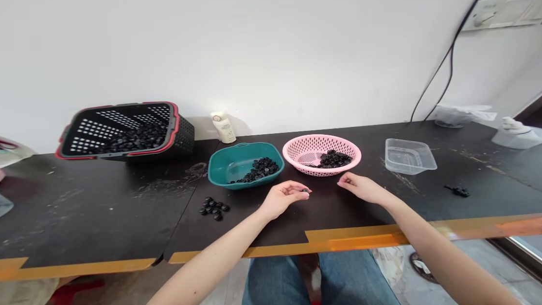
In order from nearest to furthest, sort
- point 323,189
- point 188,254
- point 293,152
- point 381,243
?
point 381,243 → point 188,254 → point 323,189 → point 293,152

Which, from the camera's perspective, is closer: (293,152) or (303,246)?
(303,246)

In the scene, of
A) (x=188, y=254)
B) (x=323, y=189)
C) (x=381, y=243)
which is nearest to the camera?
(x=381, y=243)

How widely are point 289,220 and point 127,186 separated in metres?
0.558

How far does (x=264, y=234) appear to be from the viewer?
35.7 centimetres

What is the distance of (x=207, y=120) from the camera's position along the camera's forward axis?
2.455 feet

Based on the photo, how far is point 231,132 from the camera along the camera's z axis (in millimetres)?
692

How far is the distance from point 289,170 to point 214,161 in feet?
0.886

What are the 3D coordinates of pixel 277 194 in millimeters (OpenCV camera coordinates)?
(14, 125, 350)

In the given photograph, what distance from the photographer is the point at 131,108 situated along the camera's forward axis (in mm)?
567

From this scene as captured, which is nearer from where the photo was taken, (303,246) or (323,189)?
(303,246)

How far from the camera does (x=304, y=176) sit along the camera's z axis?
53.2cm

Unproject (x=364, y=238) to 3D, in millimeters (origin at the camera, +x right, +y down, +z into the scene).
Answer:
(194, 235, 319)

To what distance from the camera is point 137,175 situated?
592mm

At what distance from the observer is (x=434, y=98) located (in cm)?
64.8

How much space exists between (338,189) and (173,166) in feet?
1.966

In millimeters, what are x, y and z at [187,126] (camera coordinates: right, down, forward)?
(-341, -140, 636)

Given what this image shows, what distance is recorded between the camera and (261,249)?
32.8 cm

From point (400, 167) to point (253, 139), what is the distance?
598 mm

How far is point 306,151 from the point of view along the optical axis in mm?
590

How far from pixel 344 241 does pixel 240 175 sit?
349mm

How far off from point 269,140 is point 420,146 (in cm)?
60.9

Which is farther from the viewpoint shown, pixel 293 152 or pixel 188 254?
pixel 293 152
